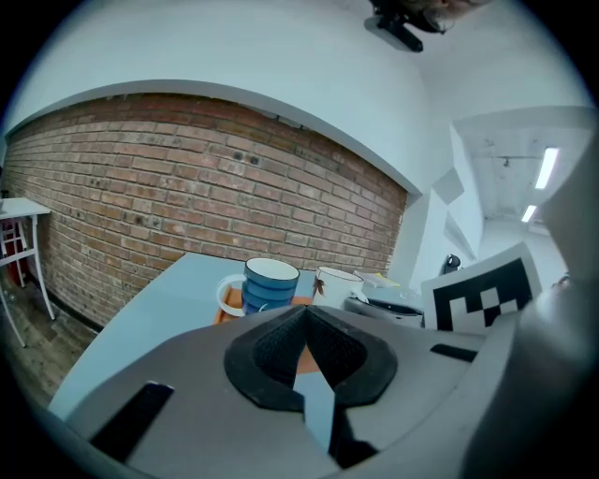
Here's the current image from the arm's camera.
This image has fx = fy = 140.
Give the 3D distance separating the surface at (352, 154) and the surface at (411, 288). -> Approximately 0.937 metres
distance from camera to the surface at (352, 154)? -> Approximately 0.676 metres
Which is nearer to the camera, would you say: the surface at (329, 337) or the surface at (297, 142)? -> The surface at (329, 337)
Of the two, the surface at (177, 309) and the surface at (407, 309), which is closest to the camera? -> The surface at (407, 309)
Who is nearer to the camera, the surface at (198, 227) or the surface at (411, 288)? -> The surface at (198, 227)
